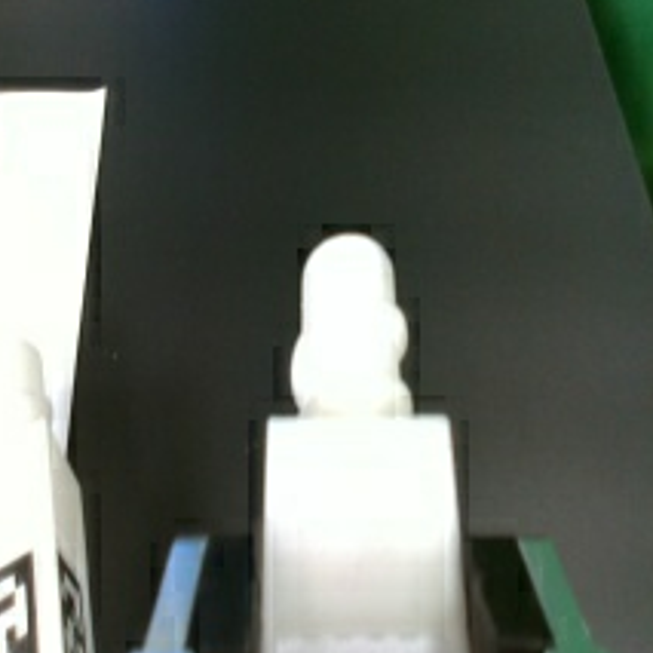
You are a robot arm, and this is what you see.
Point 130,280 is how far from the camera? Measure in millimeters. 196
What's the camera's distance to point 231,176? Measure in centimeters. 21.8
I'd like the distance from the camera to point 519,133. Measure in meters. 0.240
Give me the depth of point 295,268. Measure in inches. 8.0
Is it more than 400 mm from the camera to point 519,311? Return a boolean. false
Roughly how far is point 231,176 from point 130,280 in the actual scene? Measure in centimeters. 5.1
